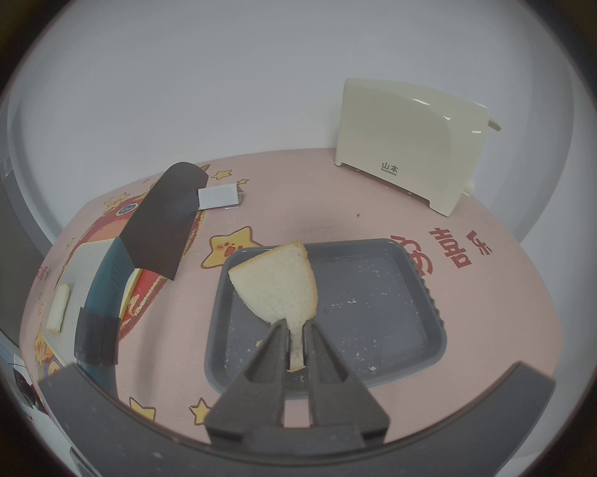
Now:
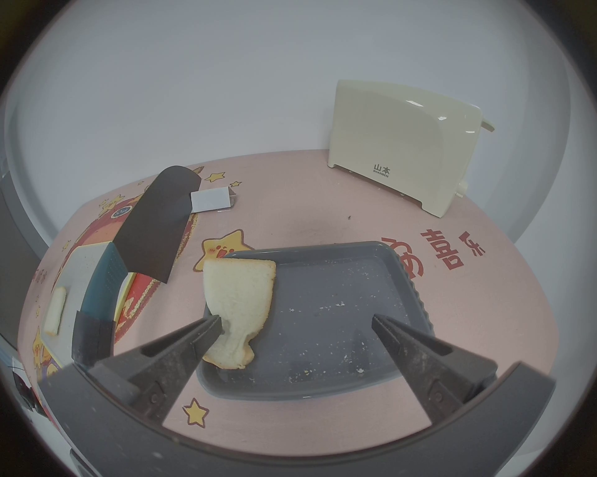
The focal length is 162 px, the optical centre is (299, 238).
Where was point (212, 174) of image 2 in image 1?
[218, 171]
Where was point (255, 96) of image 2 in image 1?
[261, 95]
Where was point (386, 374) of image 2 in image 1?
[397, 371]
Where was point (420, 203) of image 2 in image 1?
[427, 202]
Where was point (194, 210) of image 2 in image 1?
[201, 206]
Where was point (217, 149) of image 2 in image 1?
[223, 147]
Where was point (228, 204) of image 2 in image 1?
[235, 201]
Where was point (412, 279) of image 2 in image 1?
[422, 276]
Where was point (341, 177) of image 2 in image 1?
[349, 176]
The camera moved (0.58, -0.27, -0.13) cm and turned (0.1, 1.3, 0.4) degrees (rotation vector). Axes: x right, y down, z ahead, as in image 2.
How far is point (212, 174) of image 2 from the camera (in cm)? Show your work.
In image 1: (218, 171)
Lens distortion: too large to triangulate
Depth by eye ~ 29.9 cm
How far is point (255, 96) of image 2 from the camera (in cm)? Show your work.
In image 1: (261, 95)
Lens distortion: too large to triangulate
Depth by eye ~ 27.4 cm
